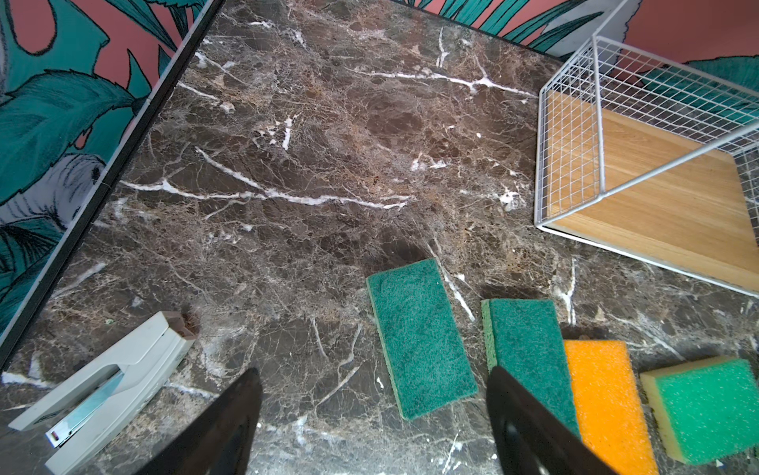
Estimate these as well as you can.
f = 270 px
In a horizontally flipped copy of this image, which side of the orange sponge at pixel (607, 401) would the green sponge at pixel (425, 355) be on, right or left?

right

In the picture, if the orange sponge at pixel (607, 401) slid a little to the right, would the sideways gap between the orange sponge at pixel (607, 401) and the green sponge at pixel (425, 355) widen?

yes

